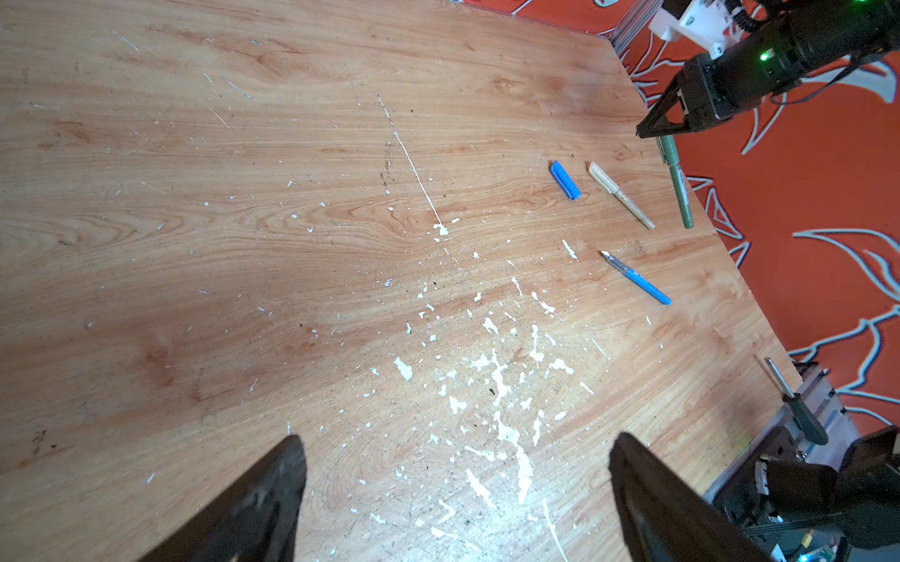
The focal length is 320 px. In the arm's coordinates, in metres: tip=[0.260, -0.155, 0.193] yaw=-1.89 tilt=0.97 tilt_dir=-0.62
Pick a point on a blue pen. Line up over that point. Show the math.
Blue pen: pixel (635, 277)
Where the gripper would land: (363, 440)
Gap right in the picture ~ 0.336 m
Gap up in the picture ~ 0.177 m
Picture right, in the arm's axes = (cos(yaw), sin(yaw)) = (cos(-1.89), sin(-1.89)) = (-0.314, -0.949)
Picture up, in the arm's axes = (-sin(yaw), cos(yaw)) = (0.949, -0.314)
Move = gap right * picture right + gap up * picture up = 0.336 * (-0.314, -0.949) + 0.177 * (0.949, -0.314) = (0.062, -0.374) m
Target = tip + move = (0.260, -0.155) + (0.062, -0.374) = (0.322, -0.529) m
Length of the move = sqrt(0.062**2 + (-0.374)**2) = 0.379 m
Lined up before the move (within 0.02 m)? 0.379 >= 0.02, so no
